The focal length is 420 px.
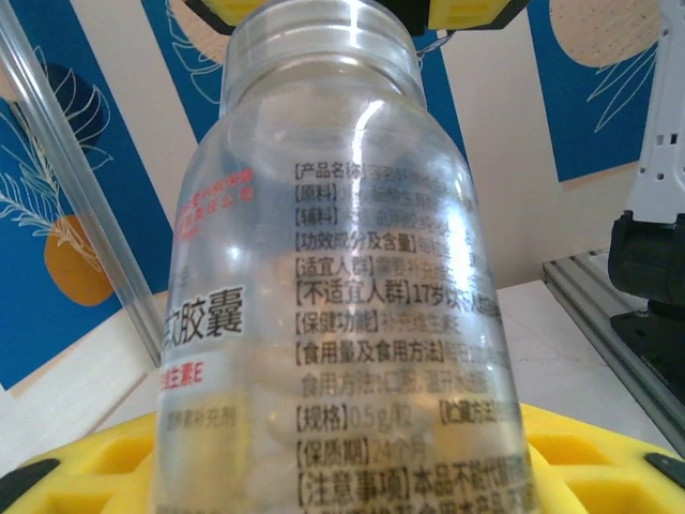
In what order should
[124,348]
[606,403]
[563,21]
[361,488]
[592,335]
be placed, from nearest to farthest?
1. [361,488]
2. [606,403]
3. [592,335]
4. [563,21]
5. [124,348]

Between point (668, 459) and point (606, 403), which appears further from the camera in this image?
point (606, 403)

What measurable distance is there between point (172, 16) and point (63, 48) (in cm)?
20.2

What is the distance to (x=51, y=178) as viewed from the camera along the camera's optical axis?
2.353ft

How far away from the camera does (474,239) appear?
0.064m

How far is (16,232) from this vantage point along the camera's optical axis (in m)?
0.630

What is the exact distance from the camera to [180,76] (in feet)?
2.233

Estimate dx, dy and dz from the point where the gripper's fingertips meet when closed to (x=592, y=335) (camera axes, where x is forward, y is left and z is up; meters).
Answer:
(0.382, -0.283, -0.055)

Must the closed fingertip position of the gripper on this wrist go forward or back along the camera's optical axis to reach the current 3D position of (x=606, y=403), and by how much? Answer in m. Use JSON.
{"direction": "forward", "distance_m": 0.287}

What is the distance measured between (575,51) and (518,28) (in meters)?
0.086

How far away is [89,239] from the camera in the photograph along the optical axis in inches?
29.85

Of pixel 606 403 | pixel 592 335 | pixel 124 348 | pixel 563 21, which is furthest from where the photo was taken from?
pixel 124 348

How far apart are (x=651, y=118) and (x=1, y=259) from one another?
0.792 metres

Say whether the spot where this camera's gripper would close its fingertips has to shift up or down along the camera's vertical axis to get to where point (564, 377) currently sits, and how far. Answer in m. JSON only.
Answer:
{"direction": "down", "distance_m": 0.089}

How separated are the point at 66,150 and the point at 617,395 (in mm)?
870

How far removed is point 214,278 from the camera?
56 millimetres

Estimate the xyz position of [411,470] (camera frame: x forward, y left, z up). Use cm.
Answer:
(4.6, -0.8, -2.4)

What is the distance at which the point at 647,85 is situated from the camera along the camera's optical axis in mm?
584

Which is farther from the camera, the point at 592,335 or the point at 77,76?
the point at 77,76

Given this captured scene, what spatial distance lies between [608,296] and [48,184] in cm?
87.5

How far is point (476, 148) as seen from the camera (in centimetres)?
64.6

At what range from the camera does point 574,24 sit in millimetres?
570

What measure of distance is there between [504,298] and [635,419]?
0.922 ft

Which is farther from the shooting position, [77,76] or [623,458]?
[77,76]

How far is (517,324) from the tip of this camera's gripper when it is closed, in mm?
508

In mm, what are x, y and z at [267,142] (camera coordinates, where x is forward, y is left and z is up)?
(61, 11, 16)

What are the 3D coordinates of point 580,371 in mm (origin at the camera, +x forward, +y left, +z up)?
(429, -244, -118)
